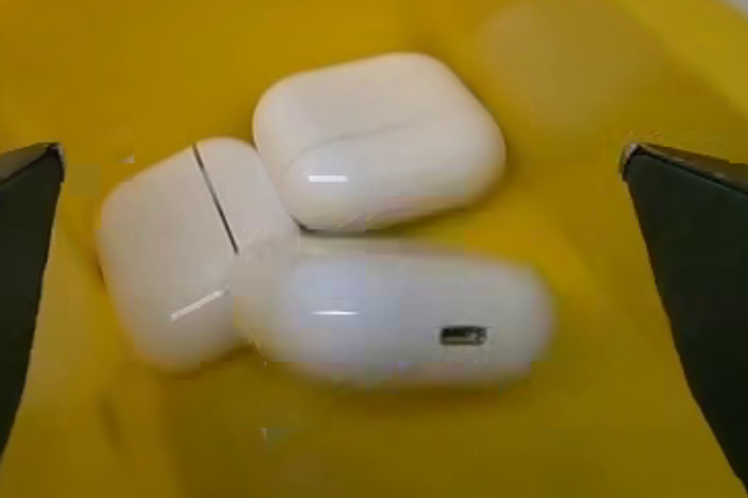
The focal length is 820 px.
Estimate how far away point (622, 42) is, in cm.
11.9
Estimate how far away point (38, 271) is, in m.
0.09
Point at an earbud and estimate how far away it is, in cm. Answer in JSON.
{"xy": [370, 315], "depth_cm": 13.8}
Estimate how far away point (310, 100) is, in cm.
17.0
